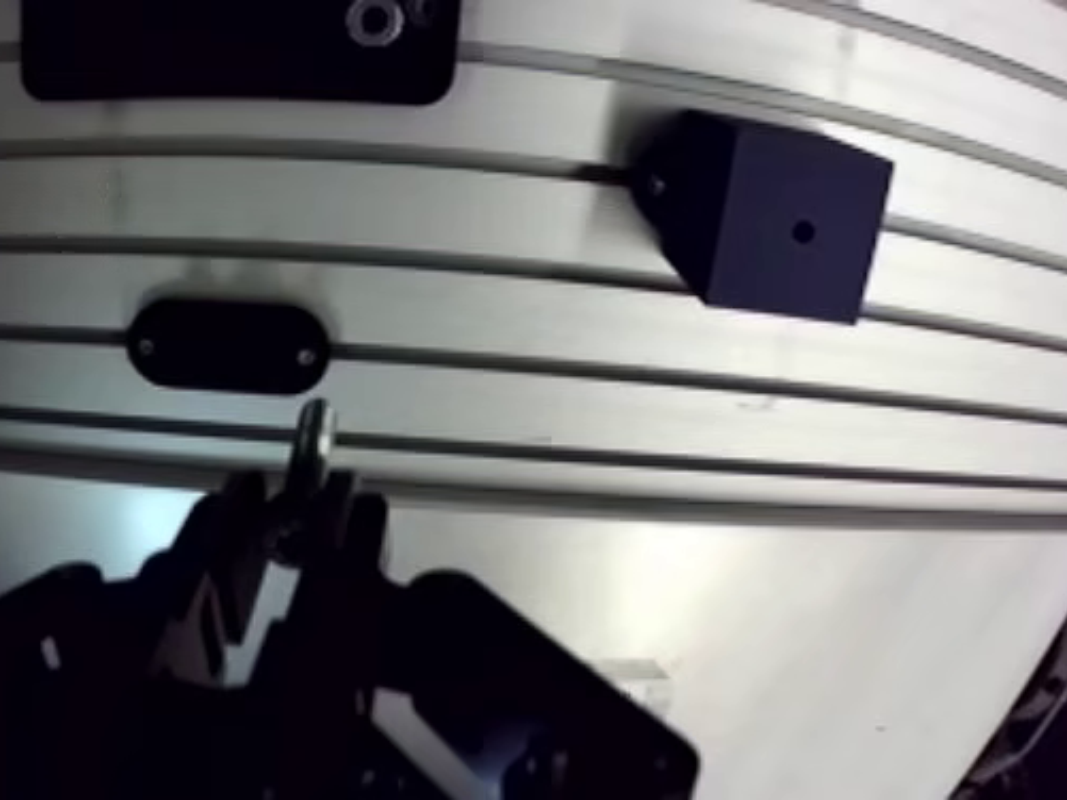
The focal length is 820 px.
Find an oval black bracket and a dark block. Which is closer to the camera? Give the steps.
Oval black bracket: at (222, 345), depth ~ 38.4 cm
Dark block: at (759, 198), depth ~ 29.6 cm
Comparison: 29.6 < 38.4
Closer to the camera: dark block
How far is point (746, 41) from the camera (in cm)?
32.9
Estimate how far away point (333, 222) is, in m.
0.37
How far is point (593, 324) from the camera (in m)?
0.40
